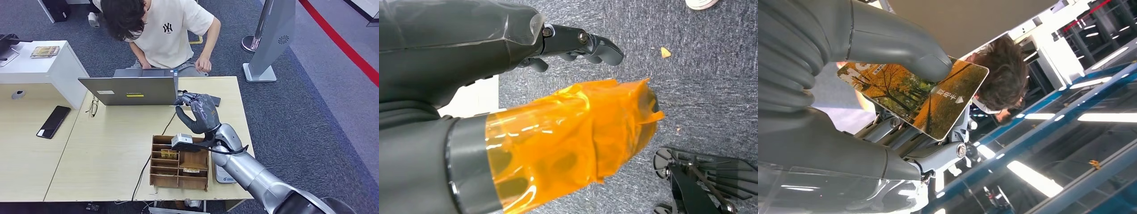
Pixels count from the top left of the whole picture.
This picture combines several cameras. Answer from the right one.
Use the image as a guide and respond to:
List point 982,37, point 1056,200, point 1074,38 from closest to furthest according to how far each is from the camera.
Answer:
point 982,37, point 1056,200, point 1074,38

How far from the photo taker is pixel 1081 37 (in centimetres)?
489.1

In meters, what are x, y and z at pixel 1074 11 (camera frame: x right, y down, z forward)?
(2.918, -2.271, 4.377)

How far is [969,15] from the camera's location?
1.014 feet

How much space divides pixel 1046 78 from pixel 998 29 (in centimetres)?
546.3

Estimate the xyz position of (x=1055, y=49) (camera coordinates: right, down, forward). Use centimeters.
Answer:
(279.5, -155.1, 491.8)

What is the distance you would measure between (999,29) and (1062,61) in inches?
220.06

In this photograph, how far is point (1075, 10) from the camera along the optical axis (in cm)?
437.3

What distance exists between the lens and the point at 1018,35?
2.965 metres

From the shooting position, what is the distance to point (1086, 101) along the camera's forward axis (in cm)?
409.4

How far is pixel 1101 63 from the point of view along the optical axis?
16.101 feet

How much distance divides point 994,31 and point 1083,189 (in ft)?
9.483

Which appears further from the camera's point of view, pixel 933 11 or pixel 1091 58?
pixel 1091 58

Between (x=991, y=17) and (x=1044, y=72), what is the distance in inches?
214.61

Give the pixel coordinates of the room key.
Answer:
(922,100)

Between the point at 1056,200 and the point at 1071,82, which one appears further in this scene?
the point at 1071,82

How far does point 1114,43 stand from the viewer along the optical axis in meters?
4.771

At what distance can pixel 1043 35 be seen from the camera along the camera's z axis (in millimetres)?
3168
